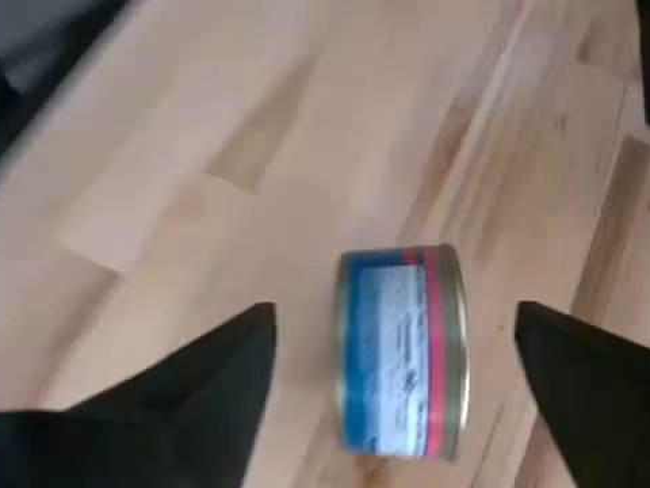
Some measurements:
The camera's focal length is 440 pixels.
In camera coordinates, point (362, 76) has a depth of 268 millimeters.
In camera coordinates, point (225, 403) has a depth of 77 millimeters.
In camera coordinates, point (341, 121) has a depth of 259 millimeters.
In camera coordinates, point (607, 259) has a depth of 227 millimeters.
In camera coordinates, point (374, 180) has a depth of 247 millimeters.
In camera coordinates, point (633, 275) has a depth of 224 millimeters.
